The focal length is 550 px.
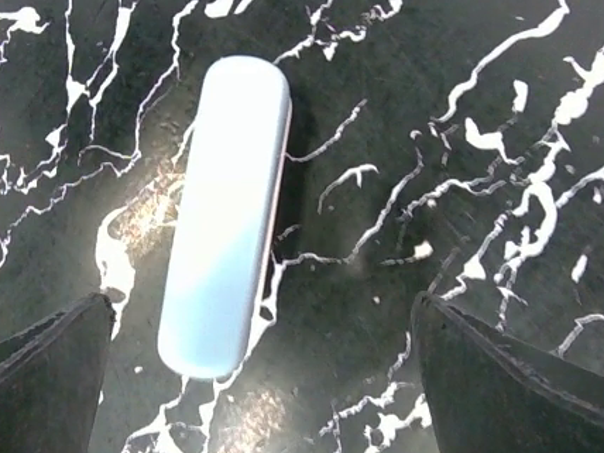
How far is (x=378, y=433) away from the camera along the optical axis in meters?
0.220

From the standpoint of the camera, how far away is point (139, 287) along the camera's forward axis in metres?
0.219

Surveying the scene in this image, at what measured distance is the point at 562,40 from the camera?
8.33 inches

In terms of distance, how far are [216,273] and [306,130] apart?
0.241 feet

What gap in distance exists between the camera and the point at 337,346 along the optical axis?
219 mm

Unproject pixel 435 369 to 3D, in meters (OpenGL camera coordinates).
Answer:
(0.031, -0.034, -0.132)

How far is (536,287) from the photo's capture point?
0.217 m

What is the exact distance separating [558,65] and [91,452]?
9.44 inches

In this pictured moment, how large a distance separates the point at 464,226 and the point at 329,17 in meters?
0.095

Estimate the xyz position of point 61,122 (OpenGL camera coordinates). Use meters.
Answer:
(-0.096, 0.042, -0.215)

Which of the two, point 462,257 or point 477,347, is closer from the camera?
point 477,347

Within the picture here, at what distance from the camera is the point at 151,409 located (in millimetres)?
221

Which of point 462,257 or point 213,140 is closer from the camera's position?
point 213,140

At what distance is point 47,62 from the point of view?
0.214 metres

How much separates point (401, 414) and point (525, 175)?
0.342ft

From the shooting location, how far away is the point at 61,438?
110 millimetres

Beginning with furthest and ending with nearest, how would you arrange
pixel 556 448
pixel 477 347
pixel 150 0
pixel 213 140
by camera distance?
1. pixel 150 0
2. pixel 213 140
3. pixel 477 347
4. pixel 556 448

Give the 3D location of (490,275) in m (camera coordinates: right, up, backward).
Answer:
(0.072, -0.019, -0.217)

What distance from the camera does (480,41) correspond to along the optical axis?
21.2 centimetres

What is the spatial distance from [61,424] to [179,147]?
12.8 centimetres

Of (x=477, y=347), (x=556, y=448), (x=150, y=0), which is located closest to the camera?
(x=556, y=448)

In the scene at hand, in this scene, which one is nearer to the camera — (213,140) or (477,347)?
(477,347)

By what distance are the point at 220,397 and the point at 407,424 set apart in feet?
0.246
